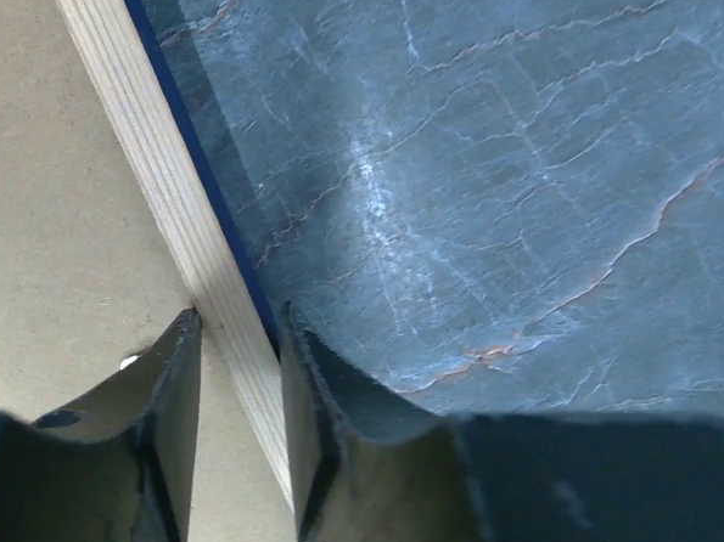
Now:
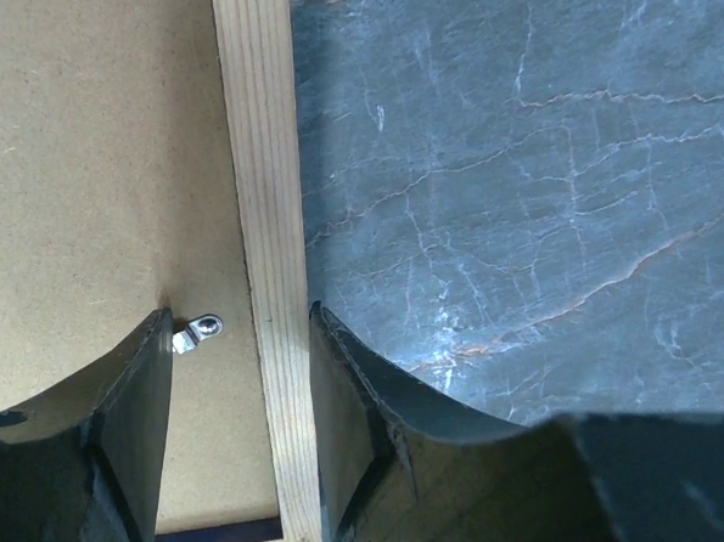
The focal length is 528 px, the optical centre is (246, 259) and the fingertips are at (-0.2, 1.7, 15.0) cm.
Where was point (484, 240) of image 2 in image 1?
[450, 219]
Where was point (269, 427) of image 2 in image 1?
[264, 452]
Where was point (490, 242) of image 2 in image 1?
[458, 220]
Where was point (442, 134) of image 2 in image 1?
[354, 119]
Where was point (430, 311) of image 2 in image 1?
[421, 311]
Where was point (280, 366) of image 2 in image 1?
[250, 378]
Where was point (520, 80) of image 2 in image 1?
[413, 47]
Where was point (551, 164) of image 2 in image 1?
[490, 121]
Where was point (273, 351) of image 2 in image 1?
[237, 362]
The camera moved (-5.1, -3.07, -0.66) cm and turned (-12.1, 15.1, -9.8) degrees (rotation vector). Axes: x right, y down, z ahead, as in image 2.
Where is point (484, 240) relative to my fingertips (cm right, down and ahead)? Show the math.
Match in image 1: (450, 219)
Lens distortion: small
With the camera's turn undone = (450, 219) rotated by (12.1, -15.1, 9.8) degrees = (319, 133)
Parallax in x = 319 − 484 = -165 px
Pixels from centre = 319 − 246 = 73 px
Depth = (focal length × move right − pixels from centre × move ahead) ÷ parallax = (528 × (-5.1) − 73 × (-0.66)) ÷ (-165) = (-2692.8 − (-48.18)) ÷ (-165) = -2644.62 ÷ (-165) = 16.0 cm
Right of the camera = (x − centre x) × depth ÷ focal length = (484 − 246) × 16.0 ÷ 528 = 7.2 cm
Down from the camera = (y − centre y) × depth ÷ focal length = (240 − 259) × 16.0 ÷ 528 = -0.6 cm
From the fingertips = (right, down, depth) − fingertips = (7.2, -0.6, 16.0) − (-0.2, 1.7, 15.0) = (7.4, -2.3, 1.0) cm
Would closing now pinch that exact spot? no
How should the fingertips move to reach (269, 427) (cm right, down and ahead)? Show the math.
Match in image 1: (264, 452)
Lens distortion: small
With the camera's turn undone = (264, 452) rotated by (12.1, -15.1, 9.8) degrees = (102, 326)
Parallax in x = 102 − 269 = -167 px
Pixels from centre = 102 − 246 = -144 px
Depth = (focal length × move right − pixels from centre × move ahead) ÷ parallax = (528 × (-5.1) − (-144) × (-0.66)) ÷ (-167) = (-2692.8 − 95.04) ÷ (-167) = -2787.84 ÷ (-167) = 16.7 cm
Right of the camera = (x − centre x) × depth ÷ focal length = (269 − 246) × 16.7 ÷ 528 = 0.7 cm
Down from the camera = (y − centre y) × depth ÷ focal length = (427 − 259) × 16.7 ÷ 528 = 5.3 cm
From the fingertips = (right, down, depth) − fingertips = (0.7, 5.3, 16.7) − (-0.2, 1.7, 15.0) = (0.9, 3.6, 1.7) cm
Would closing now pinch that exact spot? no
